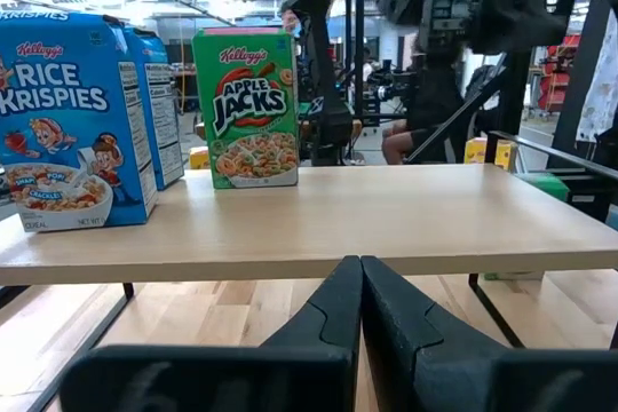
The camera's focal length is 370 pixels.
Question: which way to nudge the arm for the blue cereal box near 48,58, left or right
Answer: left

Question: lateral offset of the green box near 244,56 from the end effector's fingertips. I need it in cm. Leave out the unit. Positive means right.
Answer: -7.5

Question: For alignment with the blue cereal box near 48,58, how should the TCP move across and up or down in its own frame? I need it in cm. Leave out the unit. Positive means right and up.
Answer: -16.5, 6.4

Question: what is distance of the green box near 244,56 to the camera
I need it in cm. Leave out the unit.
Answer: 27.3

